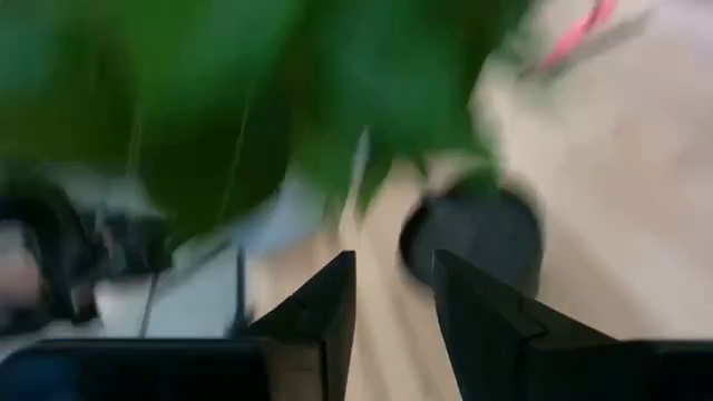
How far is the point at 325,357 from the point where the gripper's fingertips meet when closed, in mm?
53

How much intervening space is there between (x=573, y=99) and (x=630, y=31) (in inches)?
4.59

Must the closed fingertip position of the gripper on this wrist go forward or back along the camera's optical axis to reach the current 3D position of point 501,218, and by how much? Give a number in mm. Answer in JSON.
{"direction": "forward", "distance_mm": 192}

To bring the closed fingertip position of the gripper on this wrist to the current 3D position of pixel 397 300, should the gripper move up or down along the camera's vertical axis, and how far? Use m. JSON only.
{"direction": "down", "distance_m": 0.092}

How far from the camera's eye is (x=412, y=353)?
363mm

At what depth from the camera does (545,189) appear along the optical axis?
0.385 m

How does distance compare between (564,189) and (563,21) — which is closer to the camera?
(564,189)

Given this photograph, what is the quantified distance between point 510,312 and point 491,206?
0.856 ft

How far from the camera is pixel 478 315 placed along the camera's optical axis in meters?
0.073

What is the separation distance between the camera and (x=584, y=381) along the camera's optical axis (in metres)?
0.044

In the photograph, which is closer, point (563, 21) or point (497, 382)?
point (497, 382)

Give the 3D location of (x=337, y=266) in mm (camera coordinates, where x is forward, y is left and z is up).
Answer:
(90, 5, -16)

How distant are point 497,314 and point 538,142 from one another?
415mm

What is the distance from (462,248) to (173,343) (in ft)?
0.956

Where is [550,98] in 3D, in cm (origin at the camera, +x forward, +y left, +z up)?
(44.9, -24.2, 13.0)

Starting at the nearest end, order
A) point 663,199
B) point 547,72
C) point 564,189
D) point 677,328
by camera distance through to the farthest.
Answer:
point 677,328, point 663,199, point 564,189, point 547,72

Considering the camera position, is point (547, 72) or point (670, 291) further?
point (547, 72)

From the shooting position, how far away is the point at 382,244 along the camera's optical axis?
46.6cm

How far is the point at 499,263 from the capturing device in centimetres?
28.2

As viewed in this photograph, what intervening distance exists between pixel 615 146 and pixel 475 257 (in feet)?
0.698

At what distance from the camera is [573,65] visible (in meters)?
0.460

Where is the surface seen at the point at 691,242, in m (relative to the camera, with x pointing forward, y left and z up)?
(0.289, -0.270, -0.032)

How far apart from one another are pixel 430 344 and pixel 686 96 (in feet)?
1.171

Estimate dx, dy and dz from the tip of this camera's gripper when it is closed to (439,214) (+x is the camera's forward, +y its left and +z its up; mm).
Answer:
(224, -65, 8)

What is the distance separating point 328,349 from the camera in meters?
0.061

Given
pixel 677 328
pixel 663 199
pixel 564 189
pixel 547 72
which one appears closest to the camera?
pixel 677 328

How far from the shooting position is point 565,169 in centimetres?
38.5
